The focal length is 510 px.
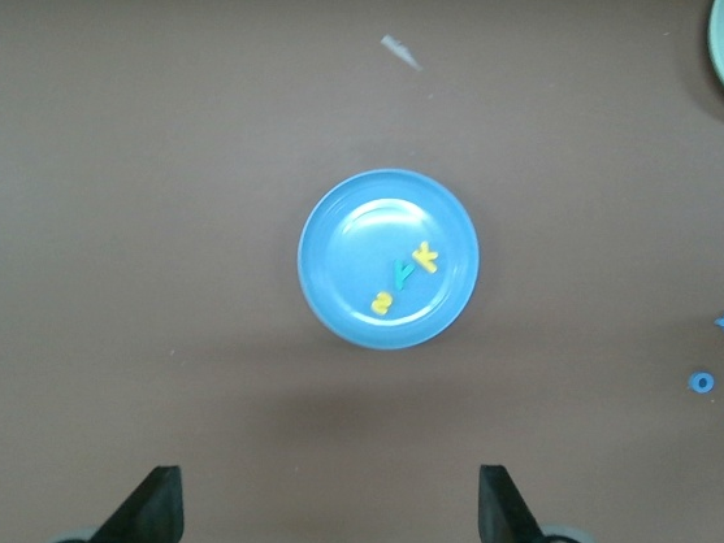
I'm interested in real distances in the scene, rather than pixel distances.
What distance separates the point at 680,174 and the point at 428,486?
0.46 metres

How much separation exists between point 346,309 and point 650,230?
36.0cm

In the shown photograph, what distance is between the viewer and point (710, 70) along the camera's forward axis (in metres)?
0.56

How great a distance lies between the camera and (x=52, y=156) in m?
0.56

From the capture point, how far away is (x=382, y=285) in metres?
0.57

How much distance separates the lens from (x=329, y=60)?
1.833 feet

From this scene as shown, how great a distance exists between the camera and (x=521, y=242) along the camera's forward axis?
1.884 ft

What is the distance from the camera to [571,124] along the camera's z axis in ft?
1.85

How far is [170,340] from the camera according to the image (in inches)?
22.80

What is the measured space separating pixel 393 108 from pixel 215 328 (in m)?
0.32

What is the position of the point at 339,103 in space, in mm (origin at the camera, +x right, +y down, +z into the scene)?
(-24, -186, 562)

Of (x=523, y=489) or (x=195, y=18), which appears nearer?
(x=195, y=18)

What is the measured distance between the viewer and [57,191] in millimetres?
566

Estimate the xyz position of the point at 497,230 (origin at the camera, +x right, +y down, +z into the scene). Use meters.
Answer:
(0.154, -0.046, 0.573)

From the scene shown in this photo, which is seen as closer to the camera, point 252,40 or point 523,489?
point 252,40

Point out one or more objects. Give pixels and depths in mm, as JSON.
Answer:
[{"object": "blue plate", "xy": [334, 248], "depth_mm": 565}]

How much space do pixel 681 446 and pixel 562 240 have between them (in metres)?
0.29
